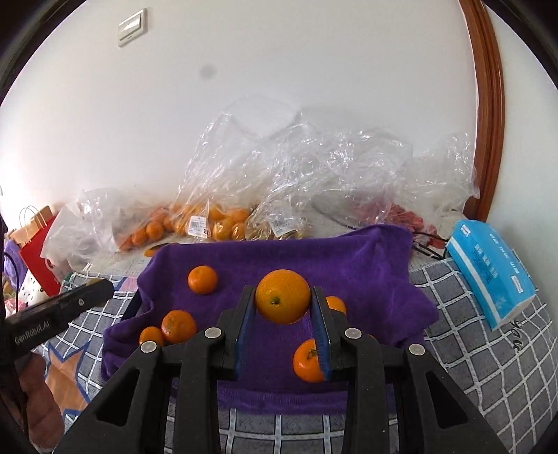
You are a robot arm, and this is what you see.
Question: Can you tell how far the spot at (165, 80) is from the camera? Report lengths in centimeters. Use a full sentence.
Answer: The spot at (165, 80) is at a depth of 30.8 centimeters.

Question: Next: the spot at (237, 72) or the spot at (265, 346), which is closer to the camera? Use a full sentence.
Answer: Between the spot at (265, 346) and the spot at (237, 72), the nearer to the camera turns out to be the spot at (265, 346).

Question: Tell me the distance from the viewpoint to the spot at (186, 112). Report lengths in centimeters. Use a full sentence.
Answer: The spot at (186, 112) is at a depth of 35.2 centimeters.

